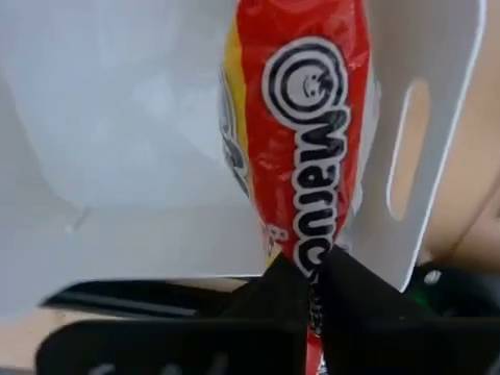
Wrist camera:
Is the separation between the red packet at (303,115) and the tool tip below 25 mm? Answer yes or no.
no
